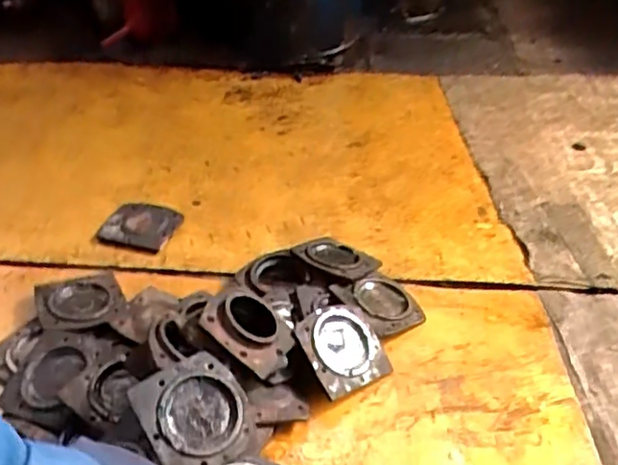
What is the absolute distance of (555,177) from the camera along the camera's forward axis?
79.42 inches

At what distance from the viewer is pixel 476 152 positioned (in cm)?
233.8

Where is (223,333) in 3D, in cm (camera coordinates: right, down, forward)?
(-14.7, 17.3, 103.5)

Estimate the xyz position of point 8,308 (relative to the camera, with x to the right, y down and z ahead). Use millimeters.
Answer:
(-688, 174, 1383)

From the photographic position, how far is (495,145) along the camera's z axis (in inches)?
91.87

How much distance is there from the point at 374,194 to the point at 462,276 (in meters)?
0.597

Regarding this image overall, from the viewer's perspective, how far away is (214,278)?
5.082 feet

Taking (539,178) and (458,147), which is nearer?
(539,178)

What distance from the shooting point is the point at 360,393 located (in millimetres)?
1134

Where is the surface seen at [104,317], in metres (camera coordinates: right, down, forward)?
(-0.449, 0.186, 1.324)

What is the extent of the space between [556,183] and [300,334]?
117.9cm

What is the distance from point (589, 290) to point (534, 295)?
5.21 inches

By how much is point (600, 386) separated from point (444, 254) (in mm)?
541

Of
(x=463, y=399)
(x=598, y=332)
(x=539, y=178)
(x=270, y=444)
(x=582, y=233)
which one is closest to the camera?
(x=270, y=444)

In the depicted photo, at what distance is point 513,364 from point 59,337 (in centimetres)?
91.8

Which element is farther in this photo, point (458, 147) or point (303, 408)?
point (458, 147)

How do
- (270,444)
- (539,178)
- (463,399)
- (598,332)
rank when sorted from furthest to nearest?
1. (539,178)
2. (598,332)
3. (463,399)
4. (270,444)

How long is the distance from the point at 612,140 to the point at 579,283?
1043 mm

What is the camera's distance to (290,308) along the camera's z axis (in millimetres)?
1299

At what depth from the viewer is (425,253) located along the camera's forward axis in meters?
1.611

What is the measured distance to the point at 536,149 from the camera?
7.186 feet

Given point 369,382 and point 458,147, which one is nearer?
point 369,382

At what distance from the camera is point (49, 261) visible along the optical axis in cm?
158.2
